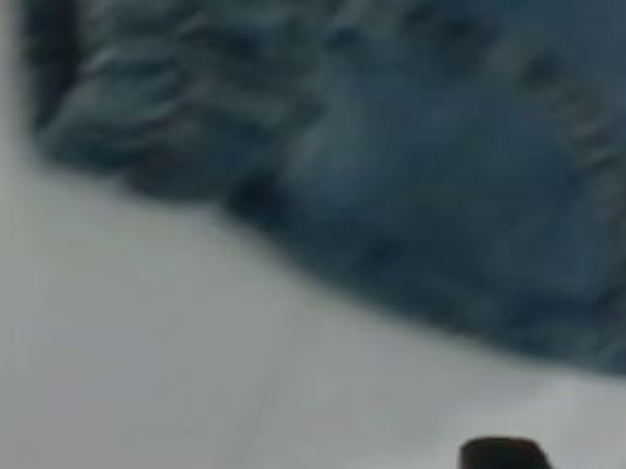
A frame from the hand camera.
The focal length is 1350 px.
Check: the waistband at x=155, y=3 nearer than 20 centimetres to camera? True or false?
False
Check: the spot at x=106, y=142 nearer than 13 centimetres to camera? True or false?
False
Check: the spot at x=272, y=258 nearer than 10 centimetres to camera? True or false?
False
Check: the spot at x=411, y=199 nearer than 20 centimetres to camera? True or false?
False
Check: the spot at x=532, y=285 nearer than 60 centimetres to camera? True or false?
True
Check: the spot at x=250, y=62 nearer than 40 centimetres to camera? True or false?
True
